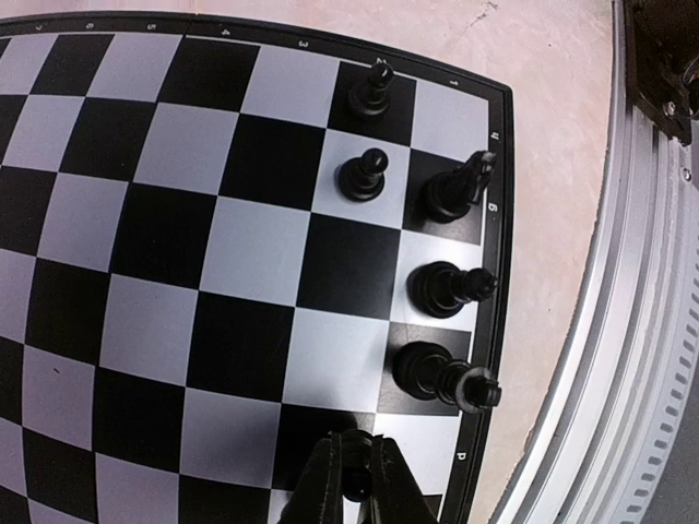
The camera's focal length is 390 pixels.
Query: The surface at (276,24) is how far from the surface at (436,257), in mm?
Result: 111 mm
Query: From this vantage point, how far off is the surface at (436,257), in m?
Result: 0.133 m
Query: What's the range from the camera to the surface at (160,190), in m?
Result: 0.117 m
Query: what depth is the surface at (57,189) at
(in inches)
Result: 4.3 in
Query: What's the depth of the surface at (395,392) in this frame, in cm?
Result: 12.5 cm
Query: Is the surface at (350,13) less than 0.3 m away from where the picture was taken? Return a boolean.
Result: true
